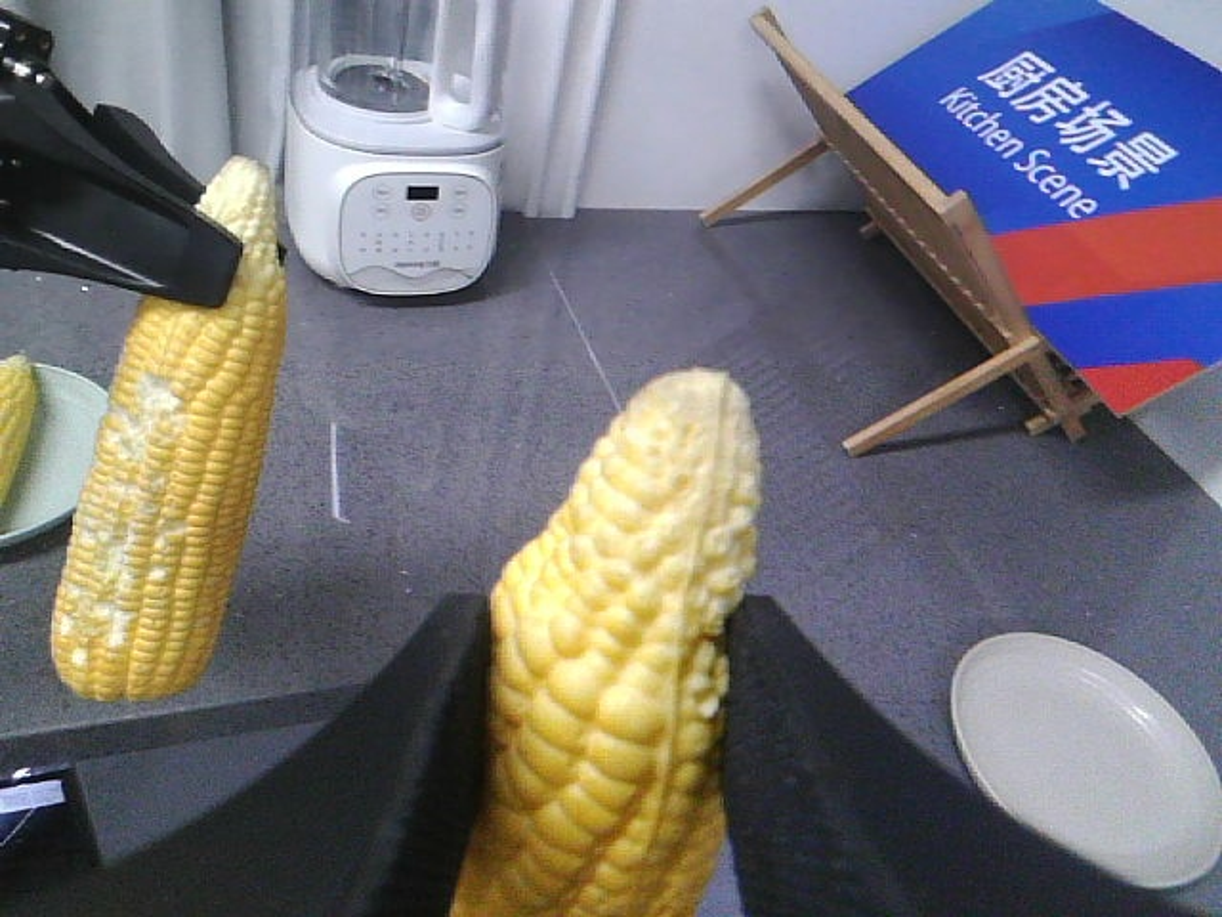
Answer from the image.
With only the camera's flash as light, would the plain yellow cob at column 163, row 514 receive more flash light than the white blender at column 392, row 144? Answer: yes
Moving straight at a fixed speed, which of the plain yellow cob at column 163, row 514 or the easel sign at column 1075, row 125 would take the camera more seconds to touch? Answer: the easel sign
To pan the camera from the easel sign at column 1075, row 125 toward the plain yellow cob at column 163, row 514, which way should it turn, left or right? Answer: left
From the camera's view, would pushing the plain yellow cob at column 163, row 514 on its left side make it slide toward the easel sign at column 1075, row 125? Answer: yes
